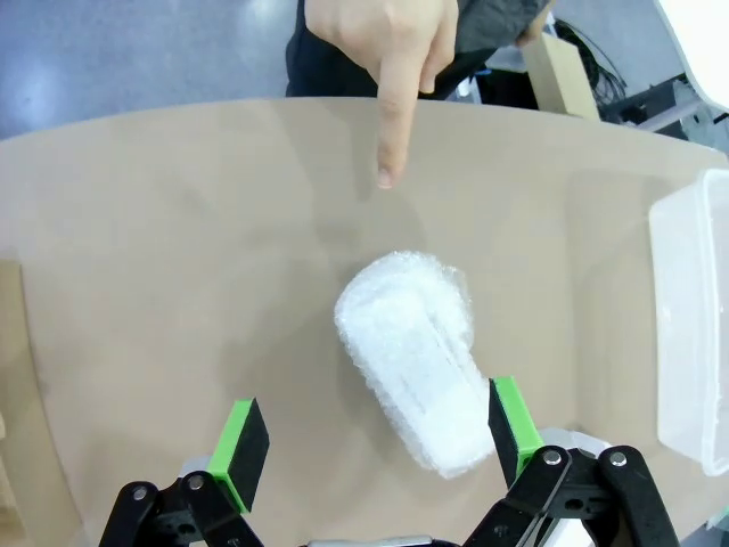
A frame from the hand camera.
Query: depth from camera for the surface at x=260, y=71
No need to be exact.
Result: 128cm
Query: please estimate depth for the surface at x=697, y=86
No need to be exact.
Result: 48cm
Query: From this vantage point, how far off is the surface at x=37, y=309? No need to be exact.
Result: 27cm
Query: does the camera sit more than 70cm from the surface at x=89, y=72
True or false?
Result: true
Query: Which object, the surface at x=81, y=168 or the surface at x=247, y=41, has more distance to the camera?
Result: the surface at x=247, y=41
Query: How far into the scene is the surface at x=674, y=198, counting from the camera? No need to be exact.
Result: 35cm
